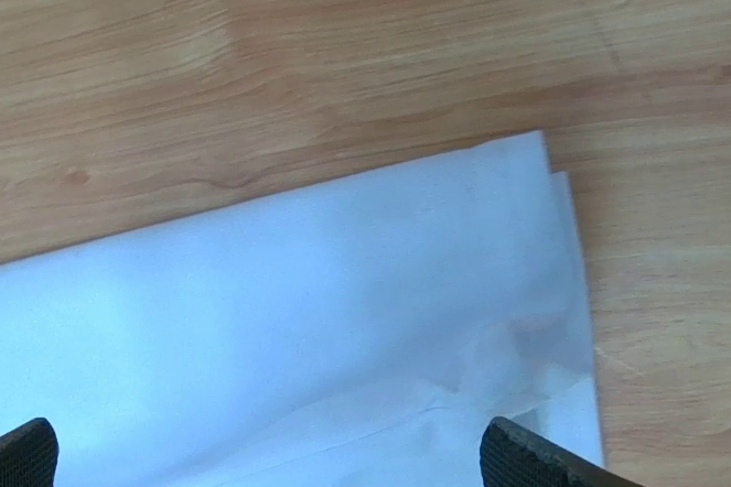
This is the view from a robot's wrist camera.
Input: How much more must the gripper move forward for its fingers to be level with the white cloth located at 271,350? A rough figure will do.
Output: About 8 cm.
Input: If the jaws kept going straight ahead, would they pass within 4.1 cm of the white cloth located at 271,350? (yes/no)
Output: No
